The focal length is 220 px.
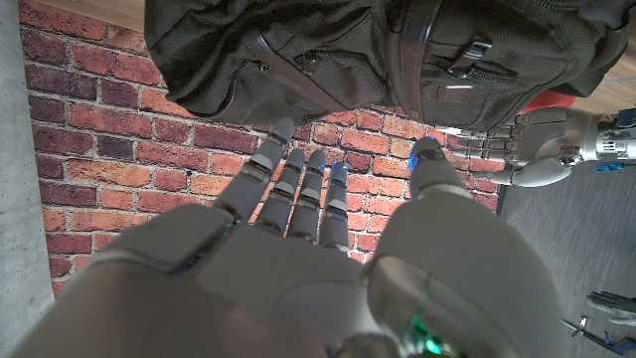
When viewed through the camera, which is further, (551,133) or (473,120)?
(551,133)

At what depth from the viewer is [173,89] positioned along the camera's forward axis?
0.263 metres

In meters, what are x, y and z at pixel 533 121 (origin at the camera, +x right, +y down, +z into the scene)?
(0.352, -0.100, 0.369)

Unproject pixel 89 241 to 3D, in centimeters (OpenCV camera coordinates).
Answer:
(-69.0, 14.9, 65.7)

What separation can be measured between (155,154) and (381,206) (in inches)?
29.57

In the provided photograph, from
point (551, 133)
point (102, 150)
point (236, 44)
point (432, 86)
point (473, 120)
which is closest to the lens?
point (236, 44)

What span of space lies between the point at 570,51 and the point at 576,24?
0.013 meters

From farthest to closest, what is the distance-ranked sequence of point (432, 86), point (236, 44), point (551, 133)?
point (551, 133) → point (432, 86) → point (236, 44)

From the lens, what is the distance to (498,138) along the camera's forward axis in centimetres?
41.8

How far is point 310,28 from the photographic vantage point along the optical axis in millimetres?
190

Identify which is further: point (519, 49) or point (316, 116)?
point (316, 116)

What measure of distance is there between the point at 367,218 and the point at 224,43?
0.706 m

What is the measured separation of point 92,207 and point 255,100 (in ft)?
2.244

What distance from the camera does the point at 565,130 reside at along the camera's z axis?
337 mm

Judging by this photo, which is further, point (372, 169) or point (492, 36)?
point (372, 169)

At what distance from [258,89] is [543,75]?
0.911 ft

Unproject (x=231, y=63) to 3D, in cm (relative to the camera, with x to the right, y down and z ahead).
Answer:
(-9.0, -11.3, 21.9)

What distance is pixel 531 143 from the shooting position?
371mm

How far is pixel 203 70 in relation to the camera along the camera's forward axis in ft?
0.750

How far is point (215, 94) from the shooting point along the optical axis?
0.243m

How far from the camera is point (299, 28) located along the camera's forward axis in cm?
19.0

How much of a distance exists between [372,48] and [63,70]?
804mm

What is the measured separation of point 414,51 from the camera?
0.174 metres
